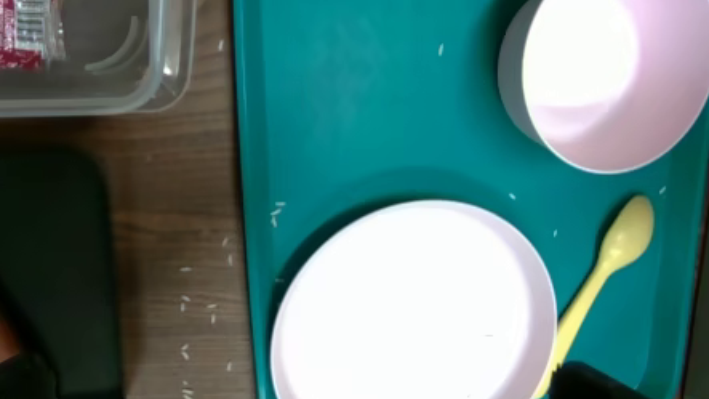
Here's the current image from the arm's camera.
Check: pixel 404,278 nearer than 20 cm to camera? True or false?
false
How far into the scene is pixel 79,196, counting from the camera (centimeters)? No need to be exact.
It's 28 cm away.
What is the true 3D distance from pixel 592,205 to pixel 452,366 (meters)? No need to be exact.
My estimate is 0.14 m.
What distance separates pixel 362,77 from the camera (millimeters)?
It's 307 mm away.
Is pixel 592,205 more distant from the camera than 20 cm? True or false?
true
